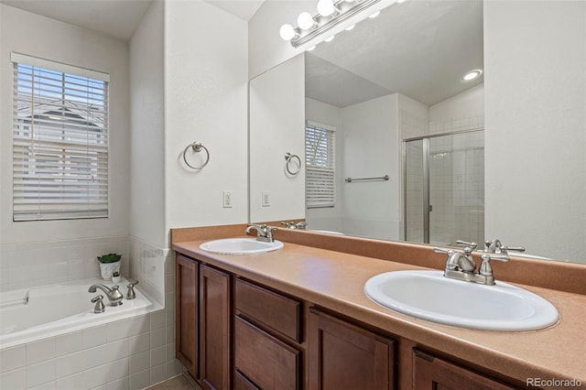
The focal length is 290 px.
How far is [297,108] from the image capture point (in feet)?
6.62

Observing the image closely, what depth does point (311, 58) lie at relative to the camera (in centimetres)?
190

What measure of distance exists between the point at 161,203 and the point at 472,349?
6.07 feet

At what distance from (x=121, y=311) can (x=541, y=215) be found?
2.14 m

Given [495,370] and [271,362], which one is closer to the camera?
[495,370]

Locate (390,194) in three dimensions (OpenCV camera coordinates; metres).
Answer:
(0.49, 0.00, 1.47)

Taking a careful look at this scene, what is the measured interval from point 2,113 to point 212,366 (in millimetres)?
2310

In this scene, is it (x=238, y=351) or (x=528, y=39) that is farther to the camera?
(x=238, y=351)

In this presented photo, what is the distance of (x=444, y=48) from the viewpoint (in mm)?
1276

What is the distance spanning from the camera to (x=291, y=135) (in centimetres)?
208

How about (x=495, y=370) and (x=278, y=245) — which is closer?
(x=495, y=370)

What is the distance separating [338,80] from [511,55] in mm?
883

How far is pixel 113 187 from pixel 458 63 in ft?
8.78

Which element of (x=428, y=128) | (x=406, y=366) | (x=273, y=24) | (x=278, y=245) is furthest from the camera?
(x=273, y=24)

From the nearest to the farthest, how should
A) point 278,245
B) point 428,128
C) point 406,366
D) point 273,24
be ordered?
point 406,366 < point 428,128 < point 278,245 < point 273,24

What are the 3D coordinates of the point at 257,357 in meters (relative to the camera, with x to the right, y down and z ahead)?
(-0.15, 0.68, 1.23)

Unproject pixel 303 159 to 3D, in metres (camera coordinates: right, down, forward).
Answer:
(0.07, -0.24, 1.99)

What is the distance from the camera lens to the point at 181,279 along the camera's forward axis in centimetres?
185

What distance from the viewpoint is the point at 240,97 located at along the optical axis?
7.52ft

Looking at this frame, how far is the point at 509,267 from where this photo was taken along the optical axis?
1.03 metres

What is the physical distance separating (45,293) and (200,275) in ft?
4.77

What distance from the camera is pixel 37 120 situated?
223 cm

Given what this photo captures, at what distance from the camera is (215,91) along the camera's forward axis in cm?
215
